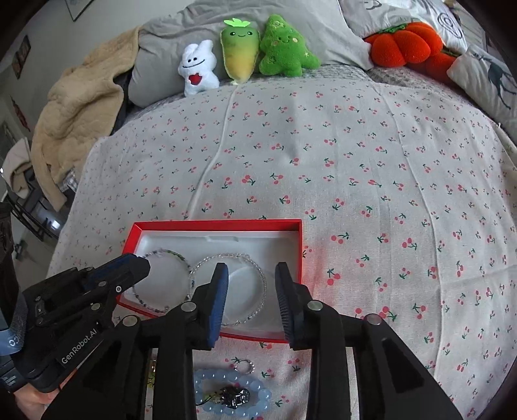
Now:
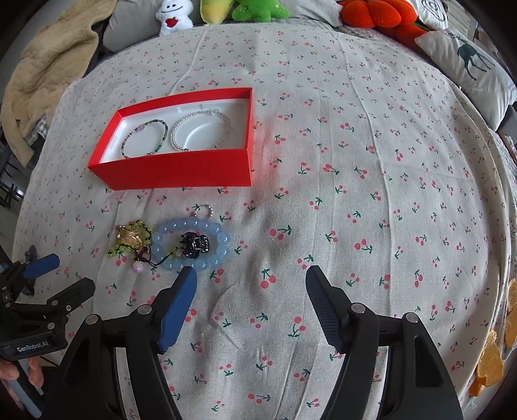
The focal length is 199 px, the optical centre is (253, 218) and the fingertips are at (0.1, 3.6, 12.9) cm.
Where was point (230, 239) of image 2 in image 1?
[272, 395]
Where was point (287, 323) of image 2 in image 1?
out of view
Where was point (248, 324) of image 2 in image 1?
out of view
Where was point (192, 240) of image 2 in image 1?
[232, 397]
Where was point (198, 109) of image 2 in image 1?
[232, 241]
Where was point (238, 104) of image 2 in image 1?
[284, 239]
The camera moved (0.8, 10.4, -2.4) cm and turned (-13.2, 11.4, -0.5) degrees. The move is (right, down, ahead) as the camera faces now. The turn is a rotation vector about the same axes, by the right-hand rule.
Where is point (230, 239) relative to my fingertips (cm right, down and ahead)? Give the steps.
In image 1: (272, 395)
Lens distortion: too large to triangulate
Depth by eye ≈ 17.8 cm
Right of the camera = (x - centre x) · depth / focal length = (230 - 253) · 17.8 / 199 = -2.1 cm
Down from the camera = (y - centre y) · depth / focal length = (239 - 218) · 17.8 / 199 = 1.9 cm
Offset = (right, down, depth) - fingertips = (-2.1, 1.9, 17.8) - (0.1, 3.6, 12.9) = (-2.2, -1.7, 4.9) cm
Would closing now pinch that exact spot? no
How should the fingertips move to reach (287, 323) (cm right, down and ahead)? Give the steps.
In image 1: out of view, so can't triangulate
Depth by eye ≈ 13.9 cm
Right of the camera ≈ 2.7 cm
Down from the camera ≈ 8.3 cm
Offset = (right, down, depth) - fingertips = (2.7, 8.3, 13.9) - (0.1, 3.6, 12.9) = (2.6, 4.7, 1.0) cm
Would closing now pinch that exact spot? no
